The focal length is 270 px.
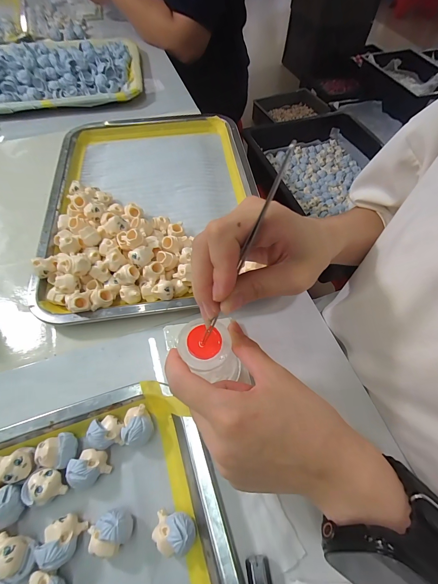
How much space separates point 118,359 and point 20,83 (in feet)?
1.92

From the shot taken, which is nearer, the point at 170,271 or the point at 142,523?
the point at 142,523

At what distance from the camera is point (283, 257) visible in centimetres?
17.4

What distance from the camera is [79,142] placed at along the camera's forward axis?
440 millimetres

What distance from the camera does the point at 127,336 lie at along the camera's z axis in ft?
0.91

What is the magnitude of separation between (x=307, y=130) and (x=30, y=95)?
0.62 m

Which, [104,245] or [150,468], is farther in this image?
[104,245]

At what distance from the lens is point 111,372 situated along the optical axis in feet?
0.84

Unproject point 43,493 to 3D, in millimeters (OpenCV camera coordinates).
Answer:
(-121, 139, 189)

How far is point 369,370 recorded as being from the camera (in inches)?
8.84

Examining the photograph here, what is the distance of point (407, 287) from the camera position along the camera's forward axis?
178mm

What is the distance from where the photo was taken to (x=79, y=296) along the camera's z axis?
0.26m

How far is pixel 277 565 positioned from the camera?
18.9 cm

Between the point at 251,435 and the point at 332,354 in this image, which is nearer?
the point at 251,435

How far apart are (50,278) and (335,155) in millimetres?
746

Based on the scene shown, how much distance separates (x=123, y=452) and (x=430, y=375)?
224 mm

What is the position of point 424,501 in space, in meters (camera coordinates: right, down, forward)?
(0.100, 0.102, 0.133)

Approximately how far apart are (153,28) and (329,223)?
27.99 inches

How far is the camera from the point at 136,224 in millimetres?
307

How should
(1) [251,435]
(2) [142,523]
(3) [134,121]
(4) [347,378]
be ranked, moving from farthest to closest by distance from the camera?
(3) [134,121] → (4) [347,378] → (2) [142,523] → (1) [251,435]

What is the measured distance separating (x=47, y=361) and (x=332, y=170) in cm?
73.6

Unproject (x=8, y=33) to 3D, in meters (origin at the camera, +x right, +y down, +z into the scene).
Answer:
(-0.554, -0.680, 0.722)

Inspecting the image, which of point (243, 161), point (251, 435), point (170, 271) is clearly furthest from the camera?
point (243, 161)
